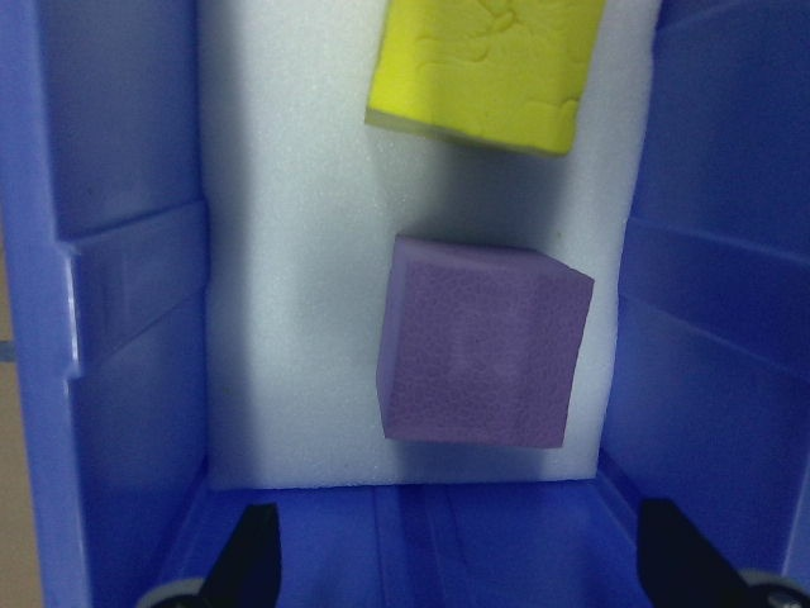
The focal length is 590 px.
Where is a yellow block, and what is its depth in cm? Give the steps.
Position in the image: (490, 72)
Opposite edges: (383, 45), (585, 79)
Span in the image = √((585 − 383)² + (79 − 45)²) = 205 px
Actual span ≈ 5.9 cm
Distance from the camera = focal length × actual span / span in the image = 590 × 5.9 / 205 = 17.0 cm
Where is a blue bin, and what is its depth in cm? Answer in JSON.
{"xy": [706, 424], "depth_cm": 19.3}
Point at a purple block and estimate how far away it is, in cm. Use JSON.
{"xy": [485, 323], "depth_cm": 18.3}
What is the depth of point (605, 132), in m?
0.235
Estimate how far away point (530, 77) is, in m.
0.169
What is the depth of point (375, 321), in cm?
24.3
